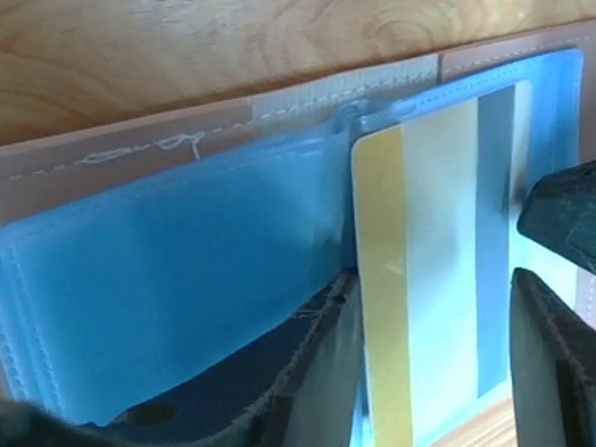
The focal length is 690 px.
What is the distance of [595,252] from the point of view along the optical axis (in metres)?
0.150

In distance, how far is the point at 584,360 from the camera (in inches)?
3.49

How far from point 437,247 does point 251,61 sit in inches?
2.60

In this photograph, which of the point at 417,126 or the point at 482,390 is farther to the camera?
the point at 482,390

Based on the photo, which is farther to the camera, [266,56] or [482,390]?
[482,390]

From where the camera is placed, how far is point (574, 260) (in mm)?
155

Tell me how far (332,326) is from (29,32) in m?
0.061

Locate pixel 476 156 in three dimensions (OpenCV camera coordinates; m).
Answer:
(0.042, -0.016, 0.156)

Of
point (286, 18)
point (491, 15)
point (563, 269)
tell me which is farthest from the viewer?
point (563, 269)

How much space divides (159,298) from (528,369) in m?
0.067

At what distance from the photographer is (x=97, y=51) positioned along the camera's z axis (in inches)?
4.37

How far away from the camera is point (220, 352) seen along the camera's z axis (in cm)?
14.3

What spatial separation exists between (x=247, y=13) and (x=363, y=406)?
0.099 m

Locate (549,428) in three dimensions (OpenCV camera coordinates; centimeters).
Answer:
(3.4, 2.8, 8.9)

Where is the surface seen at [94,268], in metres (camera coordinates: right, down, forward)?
(-0.033, 0.007, 0.125)

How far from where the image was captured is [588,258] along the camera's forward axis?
0.497ft

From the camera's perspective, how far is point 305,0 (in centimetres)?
12.2

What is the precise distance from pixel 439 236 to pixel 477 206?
1.3 centimetres

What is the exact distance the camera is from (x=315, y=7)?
12.4 centimetres

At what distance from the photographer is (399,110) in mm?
141

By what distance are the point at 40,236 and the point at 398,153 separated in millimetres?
69

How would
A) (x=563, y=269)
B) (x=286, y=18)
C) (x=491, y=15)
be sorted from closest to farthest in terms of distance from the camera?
1. (x=286, y=18)
2. (x=491, y=15)
3. (x=563, y=269)
